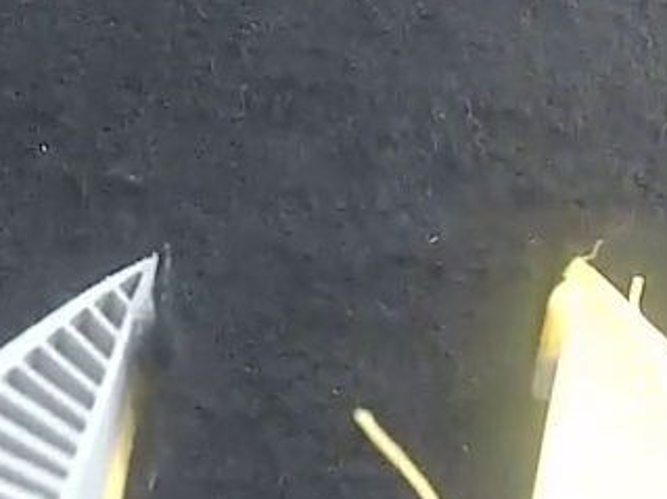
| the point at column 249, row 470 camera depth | 18.0 cm |
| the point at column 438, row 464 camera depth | 19.3 cm |
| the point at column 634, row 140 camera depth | 23.8 cm |
